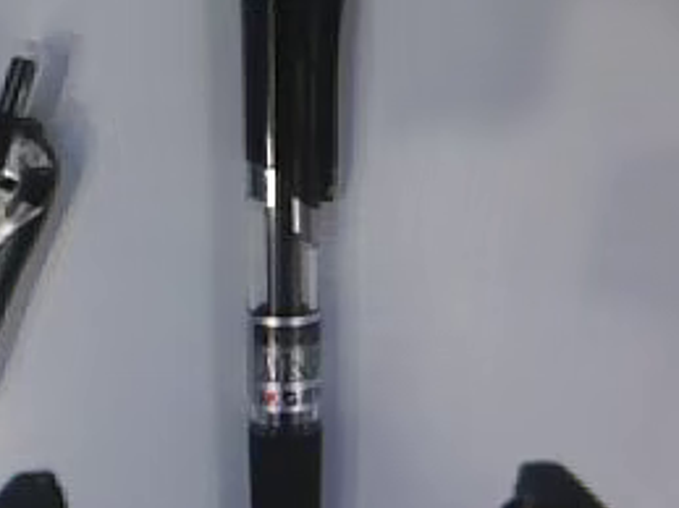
Would you say the spot at pixel (x=635, y=289) sits under 10 cm away from the camera?
no
distance from camera to the spot at pixel (x=638, y=121) (cm)?
20.2 cm
Please verify whether the lens is less than 40 cm from the spot at pixel (x=284, y=43).
yes
